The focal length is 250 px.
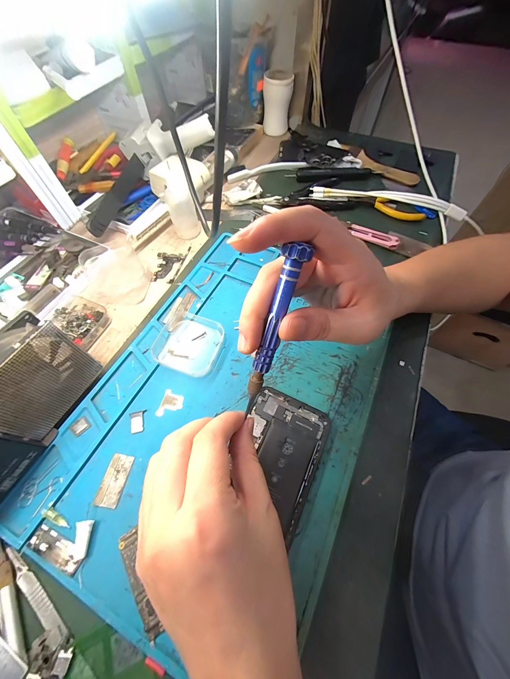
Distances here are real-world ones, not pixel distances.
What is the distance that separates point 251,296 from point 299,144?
45.6 centimetres

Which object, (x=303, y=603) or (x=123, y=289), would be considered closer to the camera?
(x=303, y=603)

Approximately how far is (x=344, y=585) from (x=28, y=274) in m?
0.461

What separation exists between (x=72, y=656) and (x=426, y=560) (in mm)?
332

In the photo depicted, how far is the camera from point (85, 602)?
17.6 cm

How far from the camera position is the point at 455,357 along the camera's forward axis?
105.5cm

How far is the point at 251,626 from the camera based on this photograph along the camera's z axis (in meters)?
0.112

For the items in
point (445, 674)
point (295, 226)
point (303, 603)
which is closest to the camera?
point (295, 226)

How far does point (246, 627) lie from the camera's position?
4.36 inches

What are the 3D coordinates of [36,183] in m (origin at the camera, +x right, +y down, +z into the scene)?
(-0.270, -0.193, 0.314)

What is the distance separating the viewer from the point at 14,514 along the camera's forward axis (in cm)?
20.0

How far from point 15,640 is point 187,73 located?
0.794 meters

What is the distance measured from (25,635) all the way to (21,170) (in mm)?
431

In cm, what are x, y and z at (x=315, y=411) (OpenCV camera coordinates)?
(5.6, 6.7, 23.7)

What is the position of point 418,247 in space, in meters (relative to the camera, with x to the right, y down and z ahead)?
(0.221, -0.125, 0.345)

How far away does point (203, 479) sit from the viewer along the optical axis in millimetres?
128

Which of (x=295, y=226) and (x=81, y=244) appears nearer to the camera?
(x=295, y=226)

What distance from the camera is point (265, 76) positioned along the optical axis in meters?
0.437

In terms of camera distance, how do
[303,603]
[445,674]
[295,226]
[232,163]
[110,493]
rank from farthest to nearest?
1. [232,163]
2. [445,674]
3. [110,493]
4. [303,603]
5. [295,226]

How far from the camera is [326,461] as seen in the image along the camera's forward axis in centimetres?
22.0

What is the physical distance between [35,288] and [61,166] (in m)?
0.206

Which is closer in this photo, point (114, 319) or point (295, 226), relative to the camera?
point (295, 226)

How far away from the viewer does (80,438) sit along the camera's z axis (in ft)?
0.744
